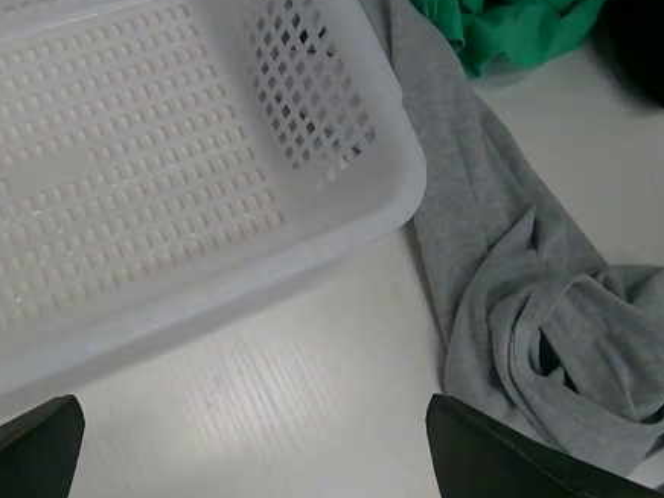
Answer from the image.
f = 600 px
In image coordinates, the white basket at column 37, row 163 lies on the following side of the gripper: left.
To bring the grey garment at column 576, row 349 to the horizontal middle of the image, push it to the left.
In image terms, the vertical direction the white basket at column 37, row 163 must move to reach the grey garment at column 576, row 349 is down.
